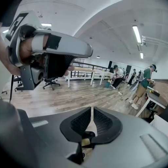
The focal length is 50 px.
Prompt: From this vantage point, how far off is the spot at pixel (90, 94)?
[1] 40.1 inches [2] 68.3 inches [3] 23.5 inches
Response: [2] 68.3 inches

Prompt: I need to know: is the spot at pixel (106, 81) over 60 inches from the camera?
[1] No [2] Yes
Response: [2] Yes

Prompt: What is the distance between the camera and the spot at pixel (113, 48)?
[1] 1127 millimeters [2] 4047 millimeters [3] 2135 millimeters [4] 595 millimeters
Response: [2] 4047 millimeters

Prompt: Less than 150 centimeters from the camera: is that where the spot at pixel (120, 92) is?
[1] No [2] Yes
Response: [1] No

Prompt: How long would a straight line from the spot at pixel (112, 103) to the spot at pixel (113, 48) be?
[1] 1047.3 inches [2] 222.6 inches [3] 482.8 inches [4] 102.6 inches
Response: [2] 222.6 inches

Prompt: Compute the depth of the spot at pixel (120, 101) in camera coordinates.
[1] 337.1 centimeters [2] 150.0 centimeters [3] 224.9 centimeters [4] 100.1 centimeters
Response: [2] 150.0 centimeters

